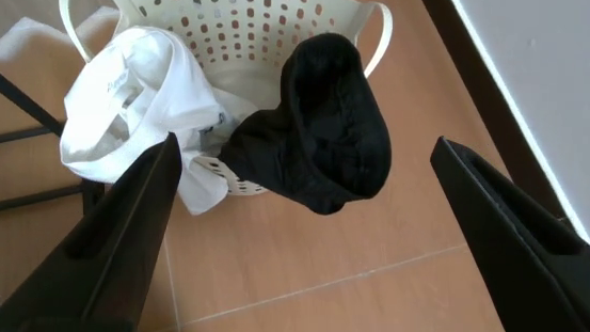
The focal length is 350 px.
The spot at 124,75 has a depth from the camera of 46.9 cm.
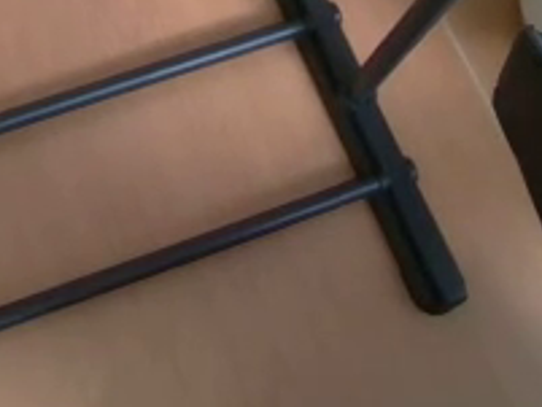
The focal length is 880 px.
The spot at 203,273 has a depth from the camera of 79.1 cm.
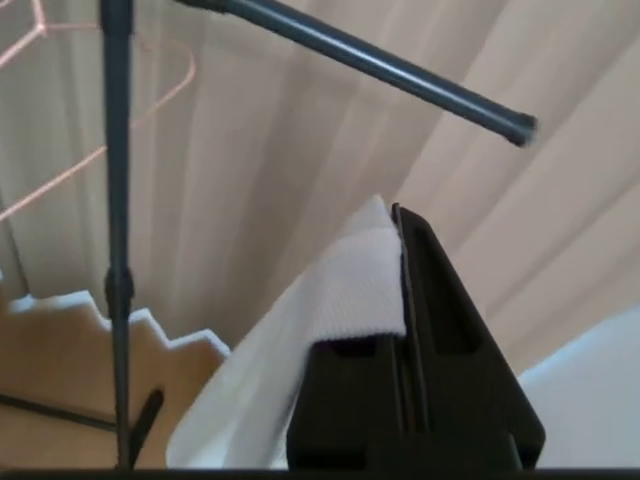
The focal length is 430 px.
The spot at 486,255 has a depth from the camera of 91.1 cm.
